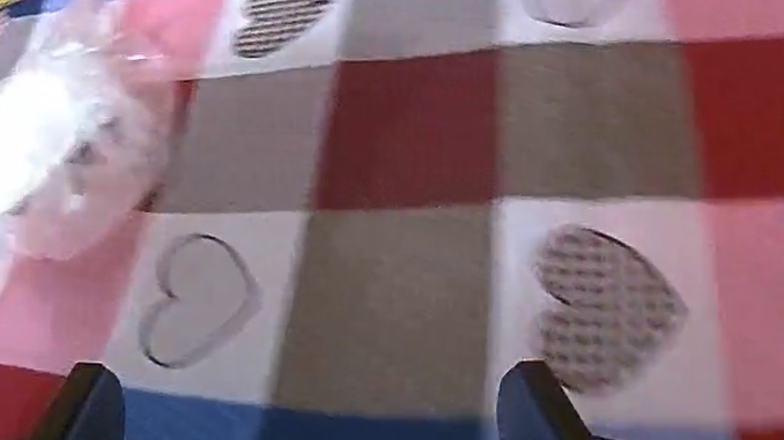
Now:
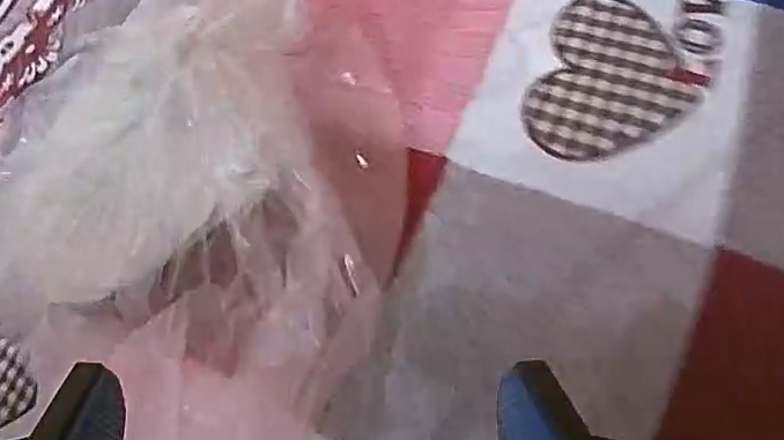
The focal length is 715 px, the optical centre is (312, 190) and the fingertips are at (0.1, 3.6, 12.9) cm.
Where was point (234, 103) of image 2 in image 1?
[84, 81]
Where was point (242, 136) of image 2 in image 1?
[92, 93]
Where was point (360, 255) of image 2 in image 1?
[160, 129]
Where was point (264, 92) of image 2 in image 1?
[99, 71]
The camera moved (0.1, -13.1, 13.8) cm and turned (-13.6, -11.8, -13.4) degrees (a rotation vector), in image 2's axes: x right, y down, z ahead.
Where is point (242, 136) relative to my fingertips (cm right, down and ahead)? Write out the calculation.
Match in image 1: (92, 93)
Lens distortion: small
Corrected for the turn = (92, 93) rotated by (13.6, 11.8, 13.4) degrees = (285, -115)
Disparity in y = -115 - 136 = -251 px
Pixels from centre = -115 - 190 = -305 px
Depth = (focal length * move down - pixels from centre * move ahead) / disparity = (715 * (-13.1) - (-305) * 13.8) / (-251) = (-9366.5 - (-4209)) / (-251) = -5157.5 / (-251) = 20.5 cm
Right of the camera = (x - centre x) * depth / focal length = (242 - 312) * 20.5 / 715 = -2.0 cm
Down from the camera = (y - centre y) * depth / focal length = (136 - 190) * 20.5 / 715 = -1.5 cm
From the fingertips = (right, down, depth) - fingertips = (-2.0, -1.5, 20.5) - (0.1, 3.6, 12.9) = (-2.1, -5.1, 7.6) cm
Would the fingertips close on that exact spot? no
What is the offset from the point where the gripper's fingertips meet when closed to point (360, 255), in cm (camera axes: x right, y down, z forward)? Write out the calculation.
Match in image 1: (160, 129)
Lens distortion: small
Corrected for the turn = (160, 129) rotated by (13.6, 11.8, 13.4) degrees = (344, -63)
Disparity in y = -63 - 255 = -318 px
Pixels from centre = -63 - 190 = -253 px
Depth = (focal length * move down - pixels from centre * move ahead) / disparity = (715 * (-13.1) - (-253) * 13.8) / (-318) = (-9366.5 - (-3491.4)) / (-318) = -5875.1 / (-318) = 18.5 cm
Right of the camera = (x - centre x) * depth / focal length = (360 - 312) * 18.5 / 715 = 1.2 cm
Down from the camera = (y - centre y) * depth / focal length = (255 - 190) * 18.5 / 715 = 1.7 cm
From the fingertips = (right, down, depth) - fingertips = (1.2, 1.7, 18.5) - (0.1, 3.6, 12.9) = (1.1, -1.9, 5.6) cm
Would the fingertips close on that exact spot? no
